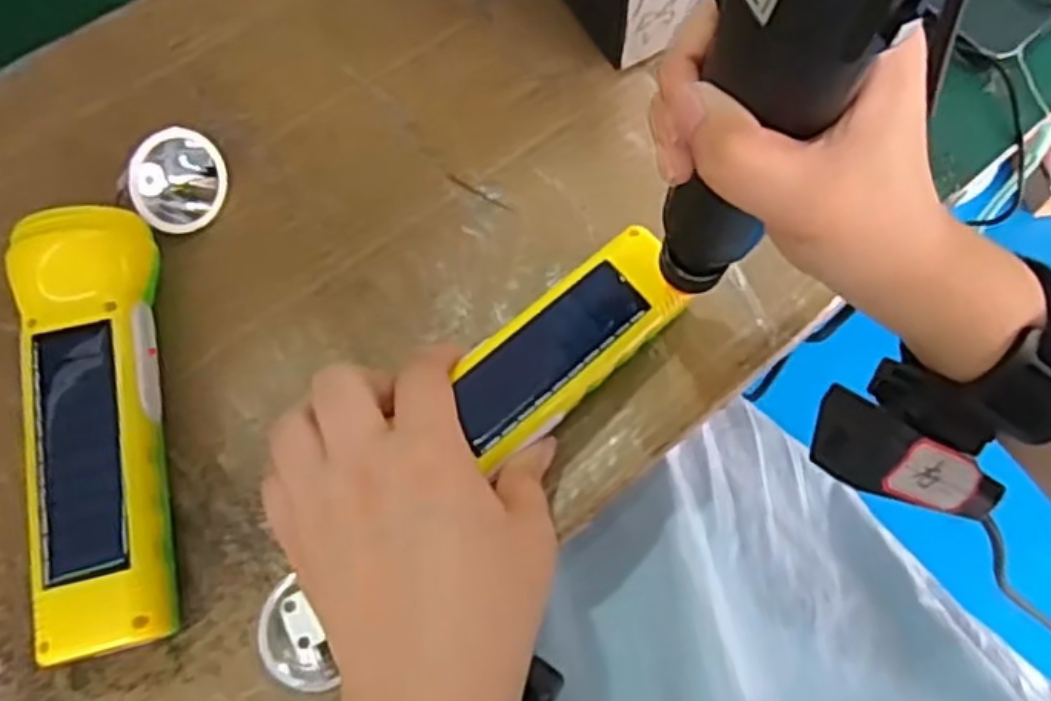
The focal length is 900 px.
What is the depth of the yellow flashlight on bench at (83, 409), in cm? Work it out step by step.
Endpoints: (77, 204), (112, 653)
True span ≈ 17.2 cm
Span in pixels = √((112 - 77)² + (653 - 204)²) = 450 px
Depth = focal length · true span / span in pixels = 900 · 17.2 / 450 = 34.4 cm
